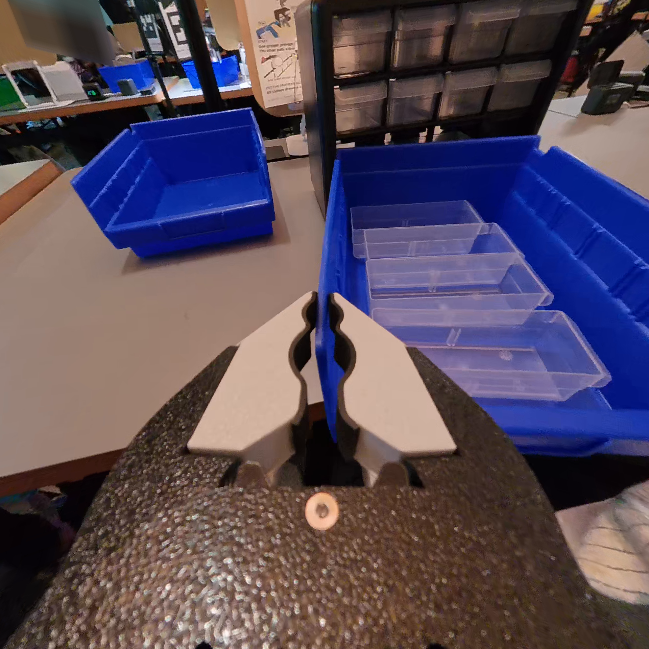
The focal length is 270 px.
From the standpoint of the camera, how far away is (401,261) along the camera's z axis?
268 mm

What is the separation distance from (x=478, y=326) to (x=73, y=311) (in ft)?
1.389

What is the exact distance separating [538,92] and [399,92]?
16.6cm

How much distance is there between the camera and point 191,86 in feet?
4.994

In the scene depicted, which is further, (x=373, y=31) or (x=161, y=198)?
(x=161, y=198)

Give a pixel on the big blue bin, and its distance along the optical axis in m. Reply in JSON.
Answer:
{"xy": [561, 224], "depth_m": 0.242}

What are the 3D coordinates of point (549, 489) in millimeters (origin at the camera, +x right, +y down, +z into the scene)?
(161, 118, 196)

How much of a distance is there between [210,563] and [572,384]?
0.758 ft

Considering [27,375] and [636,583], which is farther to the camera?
[27,375]

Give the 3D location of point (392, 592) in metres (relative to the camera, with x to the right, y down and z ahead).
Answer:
(0.010, 0.040, 0.041)

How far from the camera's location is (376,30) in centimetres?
24.3

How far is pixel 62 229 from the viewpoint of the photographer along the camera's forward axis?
45.1 cm

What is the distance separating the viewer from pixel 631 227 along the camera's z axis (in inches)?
7.34

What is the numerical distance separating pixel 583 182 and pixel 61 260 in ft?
1.985

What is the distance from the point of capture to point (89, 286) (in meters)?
0.337

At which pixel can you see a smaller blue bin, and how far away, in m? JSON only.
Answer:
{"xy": [175, 189], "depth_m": 0.524}

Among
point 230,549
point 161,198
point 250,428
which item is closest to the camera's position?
point 230,549

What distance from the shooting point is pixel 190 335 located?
27.1cm

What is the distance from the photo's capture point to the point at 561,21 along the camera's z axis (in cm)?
26.5

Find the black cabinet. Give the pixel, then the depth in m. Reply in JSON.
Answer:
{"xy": [439, 66], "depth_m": 0.273}
